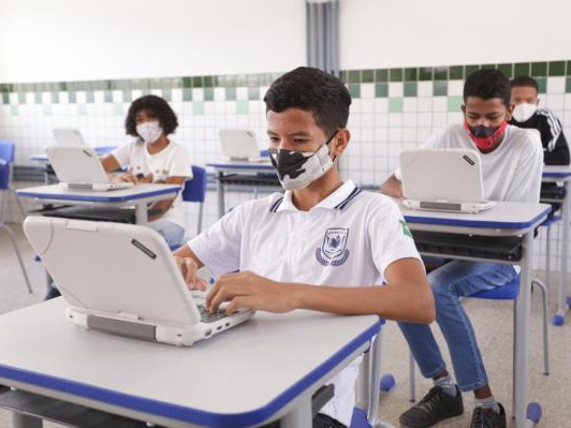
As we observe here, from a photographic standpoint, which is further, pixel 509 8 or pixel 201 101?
pixel 201 101

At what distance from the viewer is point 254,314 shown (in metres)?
1.30

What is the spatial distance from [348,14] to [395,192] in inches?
110

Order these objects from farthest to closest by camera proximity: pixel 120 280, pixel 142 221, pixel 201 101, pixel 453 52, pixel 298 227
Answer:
pixel 201 101
pixel 453 52
pixel 142 221
pixel 298 227
pixel 120 280

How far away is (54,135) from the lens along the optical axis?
20.1ft

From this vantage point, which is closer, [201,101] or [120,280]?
[120,280]

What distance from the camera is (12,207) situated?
23.4 feet

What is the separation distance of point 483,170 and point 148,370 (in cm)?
211

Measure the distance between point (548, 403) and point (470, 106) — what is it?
1254 mm

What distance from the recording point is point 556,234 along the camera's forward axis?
4745mm

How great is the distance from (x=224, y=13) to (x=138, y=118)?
209cm

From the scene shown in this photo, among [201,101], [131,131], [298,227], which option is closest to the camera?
[298,227]

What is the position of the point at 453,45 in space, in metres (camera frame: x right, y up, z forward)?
(1.24, 1.24, 4.79)

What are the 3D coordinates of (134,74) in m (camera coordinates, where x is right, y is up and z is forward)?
(-1.44, 1.33, 6.21)

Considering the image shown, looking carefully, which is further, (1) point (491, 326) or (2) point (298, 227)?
(1) point (491, 326)

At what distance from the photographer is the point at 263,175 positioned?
186 inches

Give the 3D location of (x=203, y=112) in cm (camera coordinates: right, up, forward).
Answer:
(-75, 93, 595)

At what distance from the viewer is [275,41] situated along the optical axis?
5.50 metres

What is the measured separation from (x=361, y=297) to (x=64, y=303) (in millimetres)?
649

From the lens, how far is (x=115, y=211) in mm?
3550

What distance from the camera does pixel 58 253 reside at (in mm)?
1156

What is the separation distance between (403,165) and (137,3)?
4379 millimetres

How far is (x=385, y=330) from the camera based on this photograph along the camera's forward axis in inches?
138
